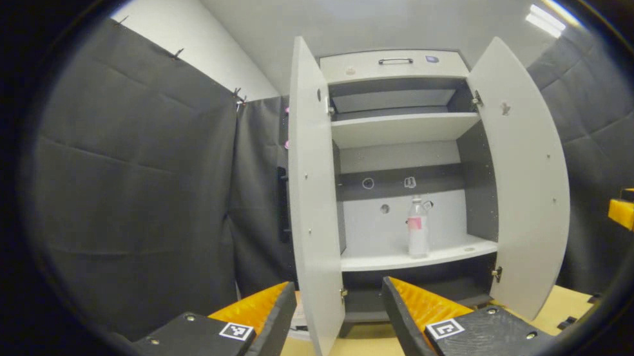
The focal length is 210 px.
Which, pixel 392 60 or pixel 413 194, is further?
pixel 413 194

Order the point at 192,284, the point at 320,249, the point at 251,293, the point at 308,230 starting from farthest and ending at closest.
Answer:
the point at 251,293 → the point at 192,284 → the point at 320,249 → the point at 308,230

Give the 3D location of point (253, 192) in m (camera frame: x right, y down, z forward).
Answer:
(-0.350, 0.092, 1.092)

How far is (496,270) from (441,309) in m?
0.564

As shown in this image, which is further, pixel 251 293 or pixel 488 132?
pixel 251 293

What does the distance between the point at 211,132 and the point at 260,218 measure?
2.040 ft

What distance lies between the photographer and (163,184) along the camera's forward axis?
727 millimetres

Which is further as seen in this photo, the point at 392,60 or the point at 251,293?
the point at 251,293

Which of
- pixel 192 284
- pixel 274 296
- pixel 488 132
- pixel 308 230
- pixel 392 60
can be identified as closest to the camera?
pixel 274 296

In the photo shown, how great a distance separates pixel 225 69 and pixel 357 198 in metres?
1.936

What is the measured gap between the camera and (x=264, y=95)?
246.1 cm

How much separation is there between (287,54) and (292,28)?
482 mm

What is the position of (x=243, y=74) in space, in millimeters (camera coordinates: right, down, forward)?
(-863, -1336, 1978)

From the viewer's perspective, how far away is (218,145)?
3.600 feet

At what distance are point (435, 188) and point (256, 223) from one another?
89.0cm

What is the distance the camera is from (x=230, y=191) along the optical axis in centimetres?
112.6

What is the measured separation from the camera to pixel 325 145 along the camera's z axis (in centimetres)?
50.9

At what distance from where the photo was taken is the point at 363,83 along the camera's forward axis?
0.612m

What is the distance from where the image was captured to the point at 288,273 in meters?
0.965

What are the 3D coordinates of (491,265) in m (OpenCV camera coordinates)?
(0.523, 0.309, 0.402)

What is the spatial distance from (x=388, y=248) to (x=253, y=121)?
1125 millimetres

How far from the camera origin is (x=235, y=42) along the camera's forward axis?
70.66 inches

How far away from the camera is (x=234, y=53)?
1784mm
